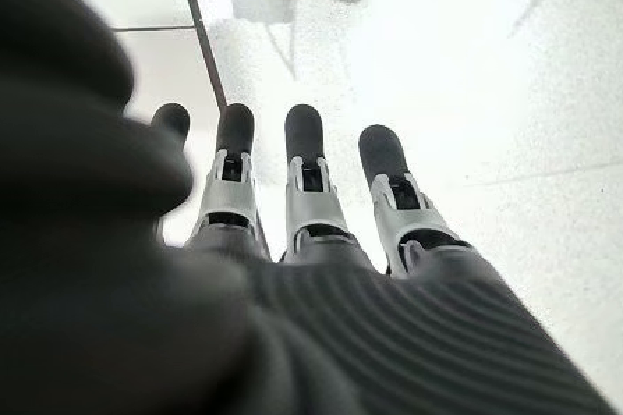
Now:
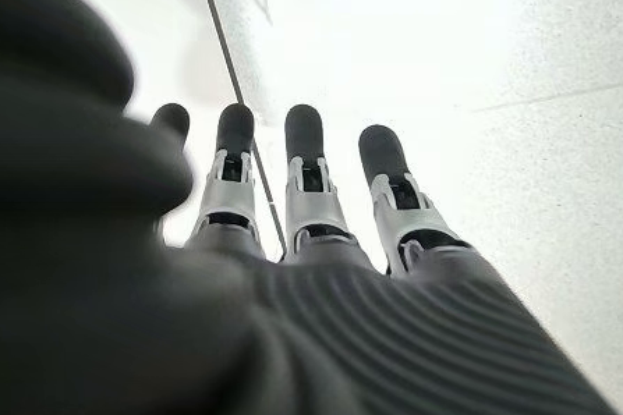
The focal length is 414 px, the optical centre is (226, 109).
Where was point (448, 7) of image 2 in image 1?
[453, 75]
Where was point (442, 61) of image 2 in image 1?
[450, 130]
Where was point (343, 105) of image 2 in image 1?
[347, 172]
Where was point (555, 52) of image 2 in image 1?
[569, 123]
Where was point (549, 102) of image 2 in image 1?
[568, 175]
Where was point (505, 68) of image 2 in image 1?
[517, 139]
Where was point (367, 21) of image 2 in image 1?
[369, 87]
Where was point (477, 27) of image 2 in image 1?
[484, 95]
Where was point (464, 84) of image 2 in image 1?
[475, 154]
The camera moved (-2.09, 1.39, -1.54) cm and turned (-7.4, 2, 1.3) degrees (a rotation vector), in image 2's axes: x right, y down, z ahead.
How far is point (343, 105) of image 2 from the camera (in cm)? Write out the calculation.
In image 1: (347, 172)
Lens distortion: small
With the camera's turn undone = (347, 172) rotated by (7.4, -2, -1.3) degrees = (331, 115)
Disparity in x = 331 − 343 = -12 px
Pixels from centre = 331 − 226 = 105 px
Depth = (focal length × move right − pixels from centre × move ahead) ÷ disparity = (414 × (-2.09) − 105 × (-1.54)) ÷ (-12) = (-865.26 − (-161.7)) ÷ (-12) = -703.56 ÷ (-12) = 58.6 cm
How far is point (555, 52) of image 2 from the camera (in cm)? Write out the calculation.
In image 1: (569, 123)
Lens distortion: small
With the camera's turn undone = (569, 123) rotated by (7.4, -2, -1.3) degrees = (547, 62)
Disparity in y = 62 − 52 = 10 px
Pixels from centre = 62 − 109 = -47 px
Depth = (focal length × move down − pixels from centre × move ahead) ÷ disparity = (414 × 1.39 − (-47) × (-1.54)) ÷ 10 = (575.46 − 72.38) ÷ 10 = 503.08 ÷ 10 = 50.3 cm
